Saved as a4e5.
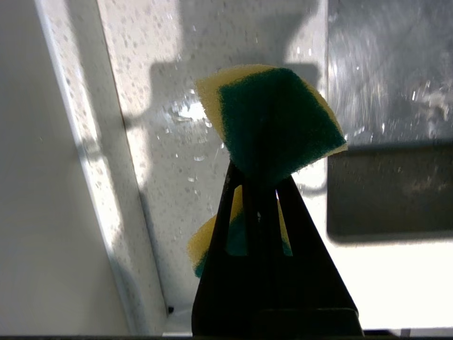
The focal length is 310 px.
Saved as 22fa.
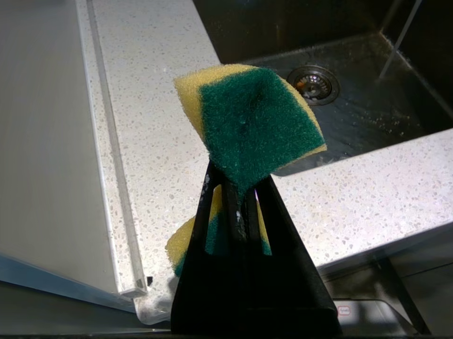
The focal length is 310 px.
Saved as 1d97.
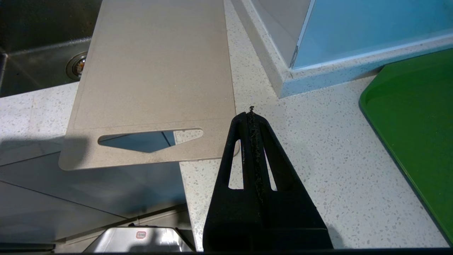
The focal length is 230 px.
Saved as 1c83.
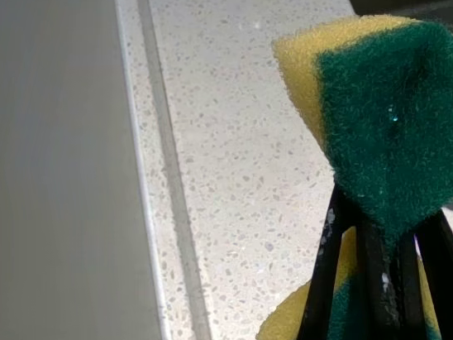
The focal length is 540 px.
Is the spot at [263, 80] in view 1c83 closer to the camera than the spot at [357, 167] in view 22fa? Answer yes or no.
No.

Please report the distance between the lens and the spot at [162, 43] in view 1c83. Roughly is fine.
433 mm.

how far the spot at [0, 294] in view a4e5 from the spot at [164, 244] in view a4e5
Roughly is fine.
150 mm.

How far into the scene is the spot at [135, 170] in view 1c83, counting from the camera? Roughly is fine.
320 mm.

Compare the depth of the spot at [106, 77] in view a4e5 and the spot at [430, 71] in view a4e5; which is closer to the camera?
The spot at [106, 77] in view a4e5.

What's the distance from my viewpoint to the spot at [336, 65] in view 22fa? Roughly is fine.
734 mm.

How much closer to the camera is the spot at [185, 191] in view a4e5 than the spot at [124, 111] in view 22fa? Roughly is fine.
112 mm.

